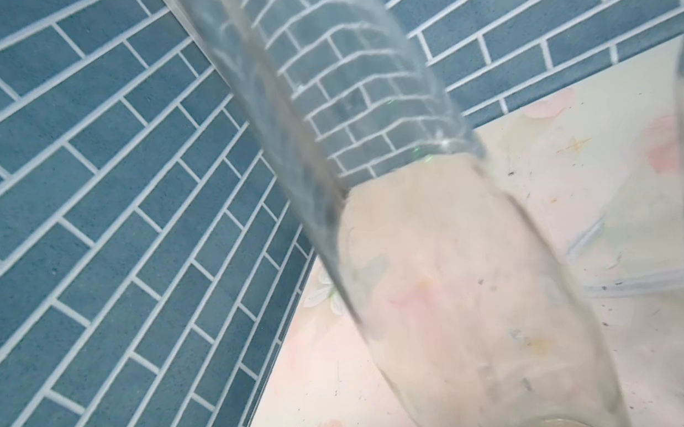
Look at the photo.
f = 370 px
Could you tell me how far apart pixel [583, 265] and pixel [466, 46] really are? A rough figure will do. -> 0.31 m
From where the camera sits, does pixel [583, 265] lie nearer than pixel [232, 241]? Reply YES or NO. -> YES
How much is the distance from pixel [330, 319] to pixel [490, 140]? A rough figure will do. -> 0.29 m
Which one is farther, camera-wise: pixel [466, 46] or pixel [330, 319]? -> Pixel [466, 46]
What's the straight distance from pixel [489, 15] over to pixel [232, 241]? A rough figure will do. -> 0.43 m
